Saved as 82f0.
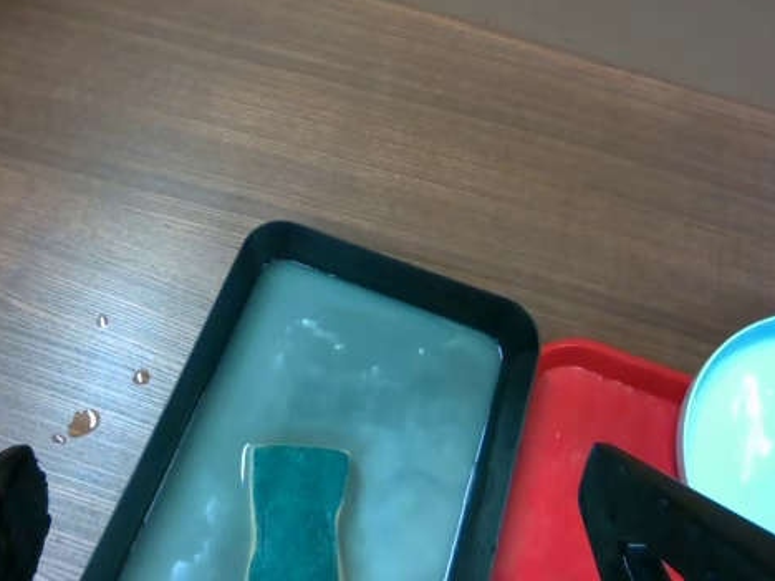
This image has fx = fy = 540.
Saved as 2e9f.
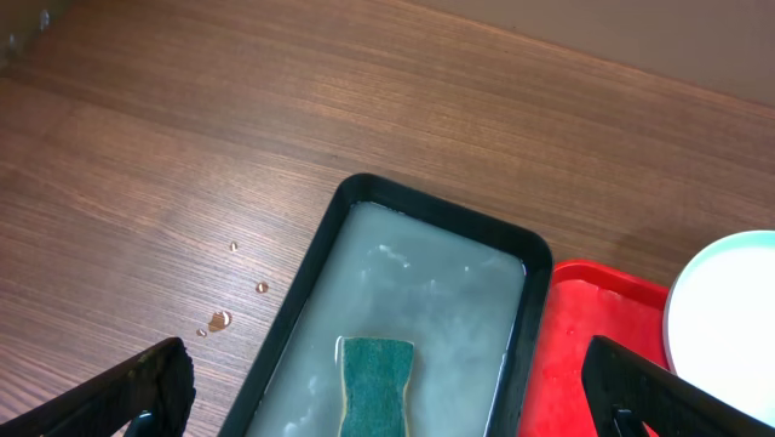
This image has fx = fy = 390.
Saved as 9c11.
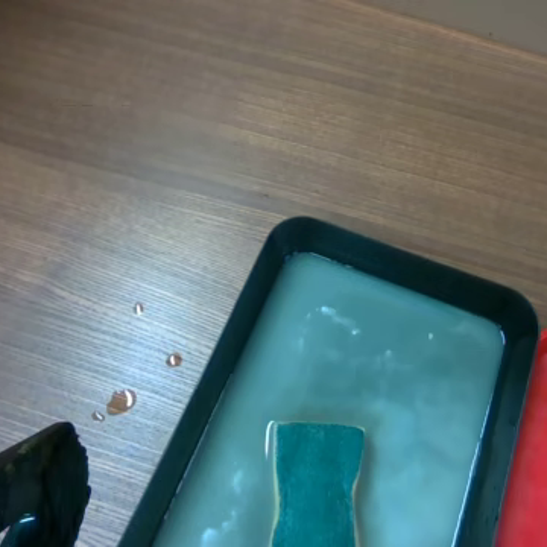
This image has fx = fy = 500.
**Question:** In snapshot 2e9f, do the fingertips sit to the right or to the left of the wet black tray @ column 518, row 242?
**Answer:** left

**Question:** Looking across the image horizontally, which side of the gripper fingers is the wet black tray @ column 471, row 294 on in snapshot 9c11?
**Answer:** right

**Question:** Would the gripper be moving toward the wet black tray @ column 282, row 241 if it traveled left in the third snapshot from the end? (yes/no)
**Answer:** yes

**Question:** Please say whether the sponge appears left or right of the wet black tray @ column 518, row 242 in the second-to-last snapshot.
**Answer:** left

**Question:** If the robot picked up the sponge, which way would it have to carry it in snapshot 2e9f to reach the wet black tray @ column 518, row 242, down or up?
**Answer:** up

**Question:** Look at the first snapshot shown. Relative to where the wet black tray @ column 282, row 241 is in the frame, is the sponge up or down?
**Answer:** down

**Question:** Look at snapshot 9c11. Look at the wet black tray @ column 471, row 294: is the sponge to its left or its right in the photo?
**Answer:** left

